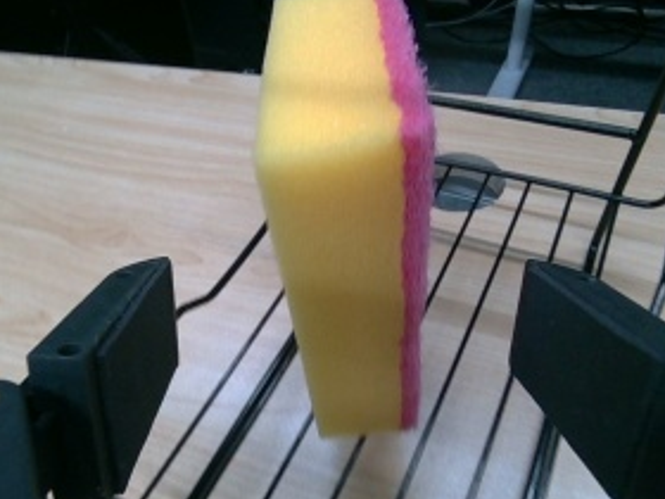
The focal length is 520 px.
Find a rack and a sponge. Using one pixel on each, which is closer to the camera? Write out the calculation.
Rack: at (556, 122), depth ≈ 22.4 cm
Sponge: at (347, 215), depth ≈ 9.0 cm
Comparison: 9.0 < 22.4
Answer: sponge
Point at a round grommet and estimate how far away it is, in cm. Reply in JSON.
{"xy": [464, 188], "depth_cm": 27.7}
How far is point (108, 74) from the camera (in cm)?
42.9
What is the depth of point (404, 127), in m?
0.083
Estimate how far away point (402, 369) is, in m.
0.128
